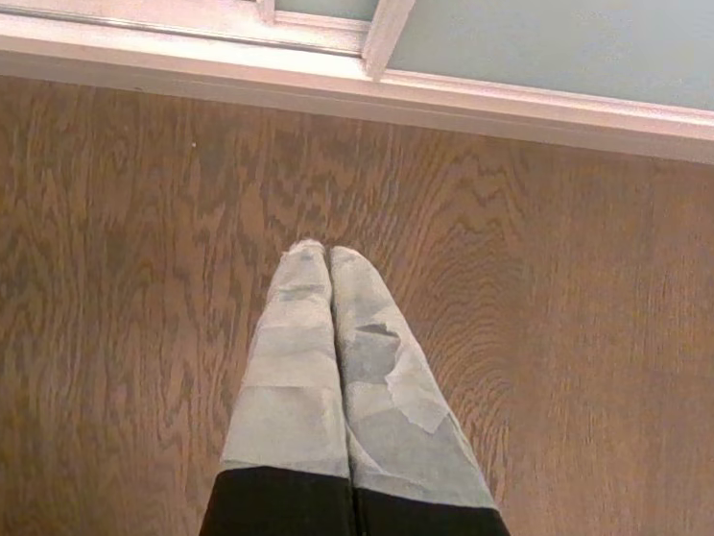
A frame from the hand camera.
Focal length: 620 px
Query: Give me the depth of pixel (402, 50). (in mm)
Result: From the viewpoint of this photo, pixel (402, 50) is 566 mm away.
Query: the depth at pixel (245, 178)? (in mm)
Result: The distance from the camera to pixel (245, 178) is 640 mm.
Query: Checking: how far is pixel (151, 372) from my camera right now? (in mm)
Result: Pixel (151, 372) has a depth from the camera of 597 mm.
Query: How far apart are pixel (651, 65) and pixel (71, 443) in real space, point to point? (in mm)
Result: Straight-line distance, pixel (651, 65) to pixel (71, 443): 636 mm.
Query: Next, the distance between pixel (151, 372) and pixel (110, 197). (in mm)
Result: As the crow flies, pixel (151, 372) to pixel (110, 197) is 185 mm.
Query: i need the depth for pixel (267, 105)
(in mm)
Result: The distance between the camera and pixel (267, 105) comes out to 651 mm.
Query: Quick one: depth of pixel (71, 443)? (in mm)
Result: The z-distance from the camera to pixel (71, 443) is 573 mm.
